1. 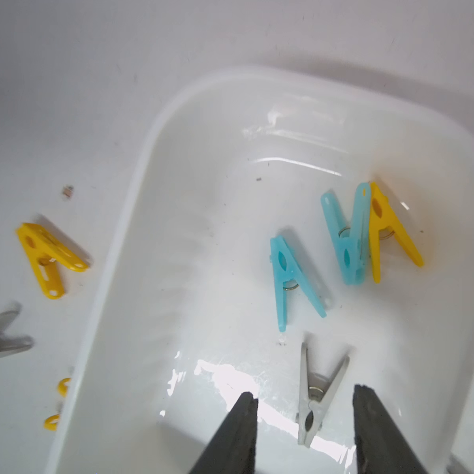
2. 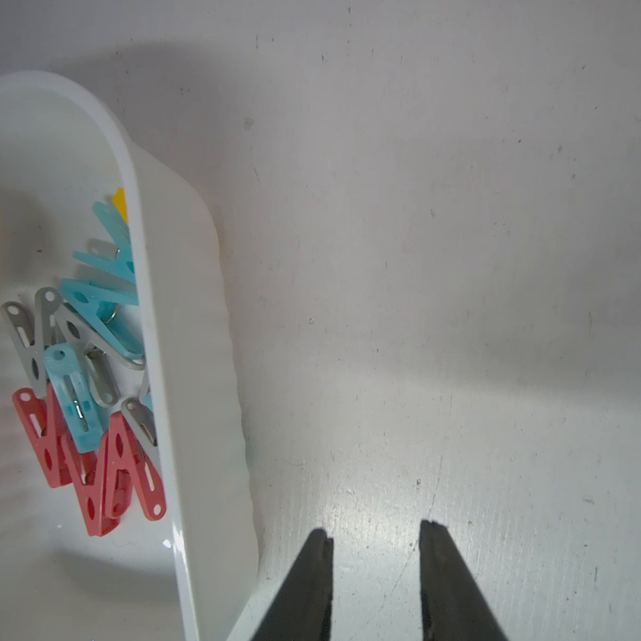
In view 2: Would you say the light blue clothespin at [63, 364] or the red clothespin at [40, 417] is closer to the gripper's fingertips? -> light blue clothespin
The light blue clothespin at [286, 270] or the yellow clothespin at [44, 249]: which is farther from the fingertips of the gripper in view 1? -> yellow clothespin
